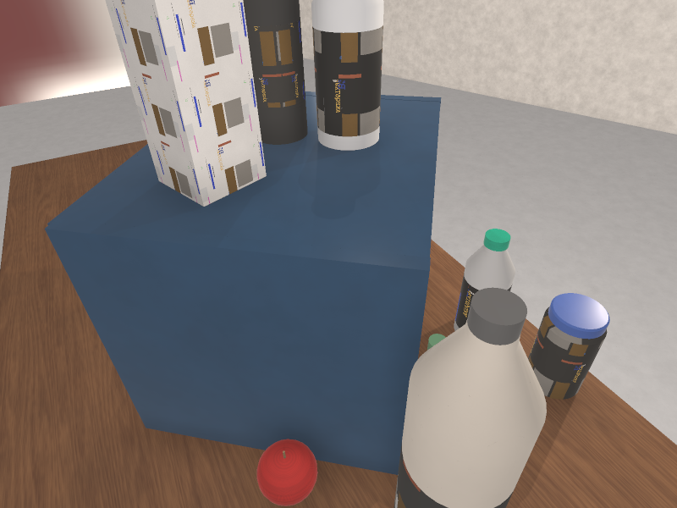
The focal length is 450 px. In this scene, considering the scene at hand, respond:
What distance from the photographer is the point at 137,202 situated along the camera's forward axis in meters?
0.394

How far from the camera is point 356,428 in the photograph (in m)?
0.451

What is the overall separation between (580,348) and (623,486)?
0.480 ft

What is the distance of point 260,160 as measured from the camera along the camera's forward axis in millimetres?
412

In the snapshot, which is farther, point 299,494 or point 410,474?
point 299,494

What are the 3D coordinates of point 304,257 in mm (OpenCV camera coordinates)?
(-25, 3, 328)

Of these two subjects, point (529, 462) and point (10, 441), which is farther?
point (10, 441)

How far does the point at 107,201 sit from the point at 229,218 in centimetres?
11.6

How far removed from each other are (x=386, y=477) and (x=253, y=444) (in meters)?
0.152

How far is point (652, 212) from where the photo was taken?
7.841 ft

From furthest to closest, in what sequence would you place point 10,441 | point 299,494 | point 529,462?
1. point 10,441
2. point 529,462
3. point 299,494

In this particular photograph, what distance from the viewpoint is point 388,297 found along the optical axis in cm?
33.5

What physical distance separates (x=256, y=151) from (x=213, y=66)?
8.5 centimetres

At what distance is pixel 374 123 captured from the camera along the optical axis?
0.463 meters

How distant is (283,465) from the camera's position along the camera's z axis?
443 mm

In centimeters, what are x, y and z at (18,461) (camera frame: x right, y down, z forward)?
(-36.2, 23.5, 51.1)

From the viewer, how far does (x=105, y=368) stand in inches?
24.08

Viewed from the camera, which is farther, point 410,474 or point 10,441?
point 10,441

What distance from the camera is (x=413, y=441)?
0.310 meters

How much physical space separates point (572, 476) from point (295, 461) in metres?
0.297

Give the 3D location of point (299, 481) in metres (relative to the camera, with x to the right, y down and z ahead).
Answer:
(-0.037, 0.221, 0.440)

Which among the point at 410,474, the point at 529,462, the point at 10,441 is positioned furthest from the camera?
the point at 10,441

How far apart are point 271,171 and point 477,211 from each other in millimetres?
2163
